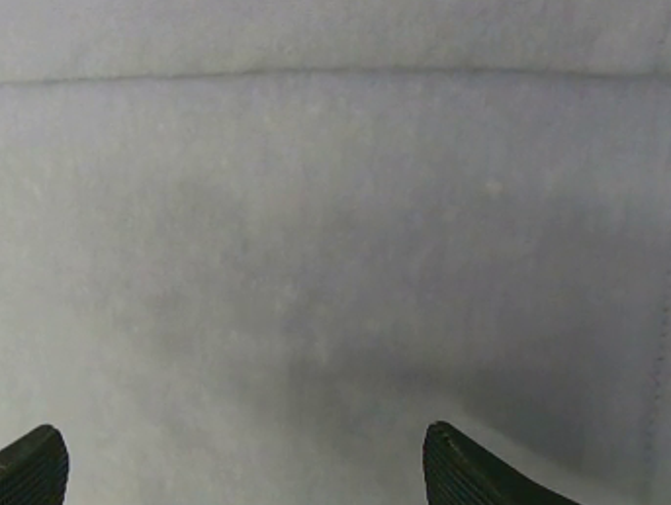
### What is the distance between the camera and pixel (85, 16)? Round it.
17 centimetres

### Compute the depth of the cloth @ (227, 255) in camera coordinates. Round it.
18 centimetres

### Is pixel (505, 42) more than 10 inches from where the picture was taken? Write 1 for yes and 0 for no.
0

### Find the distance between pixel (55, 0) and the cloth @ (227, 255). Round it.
7 centimetres

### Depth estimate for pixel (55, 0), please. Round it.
18 centimetres

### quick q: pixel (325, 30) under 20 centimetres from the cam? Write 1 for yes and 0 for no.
1

